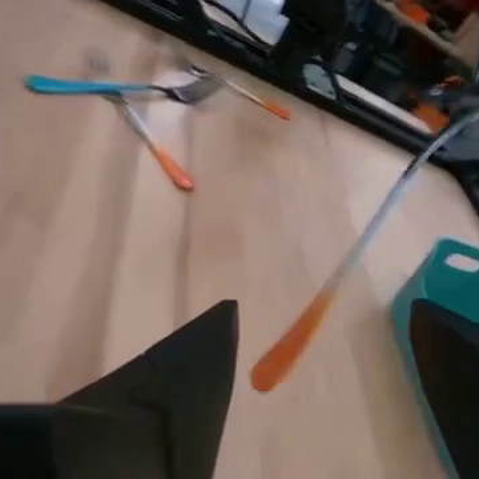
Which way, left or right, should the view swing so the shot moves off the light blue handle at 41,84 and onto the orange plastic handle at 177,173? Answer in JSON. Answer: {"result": "right"}
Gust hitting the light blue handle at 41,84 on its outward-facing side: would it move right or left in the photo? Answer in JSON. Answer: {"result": "right"}
